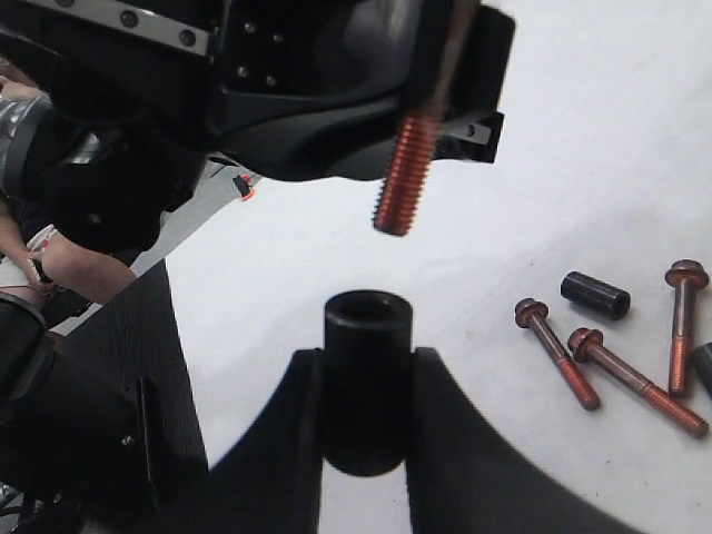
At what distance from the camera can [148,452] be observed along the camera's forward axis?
43.3 cm

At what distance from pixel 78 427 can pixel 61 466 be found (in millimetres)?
35

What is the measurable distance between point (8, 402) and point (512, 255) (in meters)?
0.376

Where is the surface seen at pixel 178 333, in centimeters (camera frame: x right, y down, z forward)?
(-18.3, 9.0, 54.7)

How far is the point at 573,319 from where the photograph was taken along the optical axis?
321 mm

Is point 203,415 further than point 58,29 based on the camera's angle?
Yes

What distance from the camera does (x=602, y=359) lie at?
0.284 m

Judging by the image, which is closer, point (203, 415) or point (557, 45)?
point (203, 415)

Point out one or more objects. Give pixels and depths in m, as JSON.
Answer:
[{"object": "black sleeve", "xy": [367, 373], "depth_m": 0.103}]

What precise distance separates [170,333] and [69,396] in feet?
0.435

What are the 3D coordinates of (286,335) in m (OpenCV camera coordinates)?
(-0.062, 0.076, 0.452)

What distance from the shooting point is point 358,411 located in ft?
0.346

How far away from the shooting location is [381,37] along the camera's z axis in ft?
0.377

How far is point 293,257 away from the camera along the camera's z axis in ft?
1.734

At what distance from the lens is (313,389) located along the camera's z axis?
99 mm

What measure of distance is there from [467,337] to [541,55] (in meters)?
0.326

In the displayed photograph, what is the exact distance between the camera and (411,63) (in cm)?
10.8

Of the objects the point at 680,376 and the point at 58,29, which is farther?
the point at 680,376
